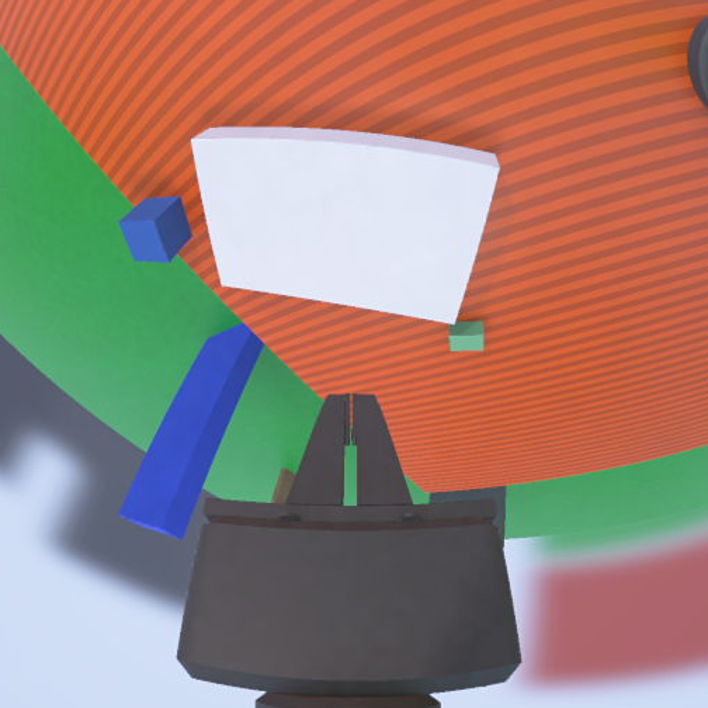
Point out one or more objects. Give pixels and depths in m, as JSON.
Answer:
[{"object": "box", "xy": [344, 215], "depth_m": 0.287}, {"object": "block", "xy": [467, 336], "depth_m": 0.374}]

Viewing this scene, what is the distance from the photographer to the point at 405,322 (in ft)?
1.340

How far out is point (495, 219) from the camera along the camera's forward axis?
11.54 inches

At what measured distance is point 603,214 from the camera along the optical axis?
0.258 metres

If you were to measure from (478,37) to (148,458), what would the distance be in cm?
180.2

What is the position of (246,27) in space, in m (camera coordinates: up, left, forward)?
(0.245, 0.082, 0.202)

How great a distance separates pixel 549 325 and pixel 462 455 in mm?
325

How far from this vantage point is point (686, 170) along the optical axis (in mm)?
200

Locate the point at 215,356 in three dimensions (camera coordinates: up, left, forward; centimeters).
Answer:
(-1.2, 67.6, 177.0)

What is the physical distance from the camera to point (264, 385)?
7.406 feet

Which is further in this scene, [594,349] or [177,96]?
[594,349]

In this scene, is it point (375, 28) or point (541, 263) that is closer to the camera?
point (375, 28)

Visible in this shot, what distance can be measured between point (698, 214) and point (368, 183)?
30.0cm

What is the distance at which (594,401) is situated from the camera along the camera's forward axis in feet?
1.444

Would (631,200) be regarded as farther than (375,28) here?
Yes

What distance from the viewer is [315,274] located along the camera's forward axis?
340mm

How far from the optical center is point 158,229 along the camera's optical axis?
1.024 feet

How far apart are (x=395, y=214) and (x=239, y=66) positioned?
0.177 metres
